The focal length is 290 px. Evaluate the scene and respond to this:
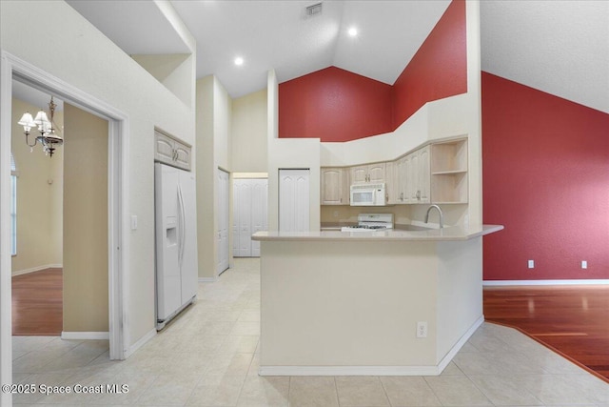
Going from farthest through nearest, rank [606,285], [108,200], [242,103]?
1. [242,103]
2. [606,285]
3. [108,200]

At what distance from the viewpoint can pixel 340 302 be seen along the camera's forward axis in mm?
2217

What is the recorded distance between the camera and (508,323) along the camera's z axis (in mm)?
3250

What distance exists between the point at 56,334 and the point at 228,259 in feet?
11.1

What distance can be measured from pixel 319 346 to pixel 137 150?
2.37 m

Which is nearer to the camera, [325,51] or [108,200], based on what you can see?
[108,200]

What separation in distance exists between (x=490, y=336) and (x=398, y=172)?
2.77 m

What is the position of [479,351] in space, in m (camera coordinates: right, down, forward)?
(1.55, 1.31, 2.59)

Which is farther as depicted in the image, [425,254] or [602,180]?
[602,180]

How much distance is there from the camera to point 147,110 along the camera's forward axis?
2.91 meters

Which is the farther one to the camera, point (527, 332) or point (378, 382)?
point (527, 332)

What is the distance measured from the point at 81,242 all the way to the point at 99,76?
1579mm

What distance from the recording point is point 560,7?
325cm

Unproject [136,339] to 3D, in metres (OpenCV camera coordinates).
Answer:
(-1.53, 1.24, 2.67)

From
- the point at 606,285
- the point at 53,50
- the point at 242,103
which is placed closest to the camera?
the point at 53,50

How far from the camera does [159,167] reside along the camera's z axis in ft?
10.1

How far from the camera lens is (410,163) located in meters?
4.32

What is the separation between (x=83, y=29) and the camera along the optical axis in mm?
2100

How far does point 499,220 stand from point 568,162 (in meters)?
1.42

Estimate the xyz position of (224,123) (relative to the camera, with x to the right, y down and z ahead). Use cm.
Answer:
(-163, -162, 591)

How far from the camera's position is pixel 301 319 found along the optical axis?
2217 millimetres

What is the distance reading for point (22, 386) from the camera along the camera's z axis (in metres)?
2.10

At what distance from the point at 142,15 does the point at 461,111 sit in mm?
3631
